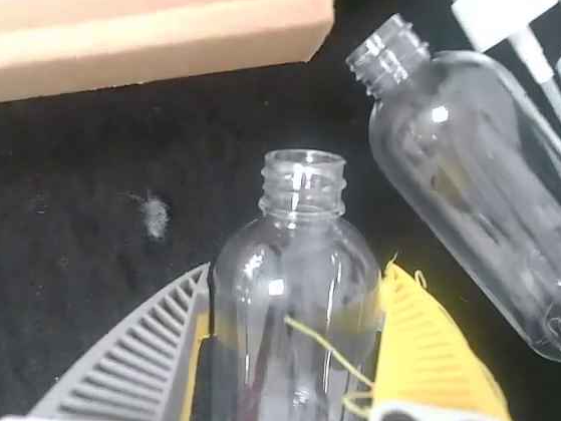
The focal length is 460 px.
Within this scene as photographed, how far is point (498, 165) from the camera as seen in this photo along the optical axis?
12.4cm

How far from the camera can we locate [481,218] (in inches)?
5.11

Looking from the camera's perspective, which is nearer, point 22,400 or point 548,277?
point 548,277

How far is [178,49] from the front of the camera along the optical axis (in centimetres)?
10.1

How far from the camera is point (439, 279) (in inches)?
6.36

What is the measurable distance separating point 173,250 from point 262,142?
0.049 m

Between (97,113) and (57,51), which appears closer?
(57,51)

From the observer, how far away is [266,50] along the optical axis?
0.119 m

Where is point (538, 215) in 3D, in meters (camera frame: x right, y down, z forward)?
(0.070, 0.001, 0.126)

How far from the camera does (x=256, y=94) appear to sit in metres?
0.152

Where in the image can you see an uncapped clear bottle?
(295, 232)

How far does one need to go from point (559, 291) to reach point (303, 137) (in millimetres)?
88

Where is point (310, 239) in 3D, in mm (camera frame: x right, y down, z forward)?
(7, 7, 113)

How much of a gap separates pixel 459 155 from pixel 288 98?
2.28 inches

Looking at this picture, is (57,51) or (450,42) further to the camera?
(450,42)

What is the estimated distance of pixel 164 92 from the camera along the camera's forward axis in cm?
15.1

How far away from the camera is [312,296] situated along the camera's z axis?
0.357 feet

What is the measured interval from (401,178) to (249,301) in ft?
0.194
